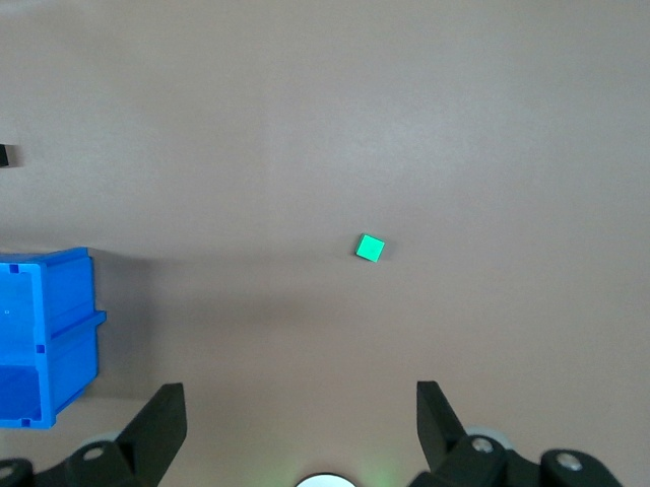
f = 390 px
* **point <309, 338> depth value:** 27.7 inches
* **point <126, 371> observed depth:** 28.4 inches
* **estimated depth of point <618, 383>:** 27.6 inches
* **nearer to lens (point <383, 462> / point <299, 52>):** point <299, 52>
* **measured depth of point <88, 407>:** 28.9 inches
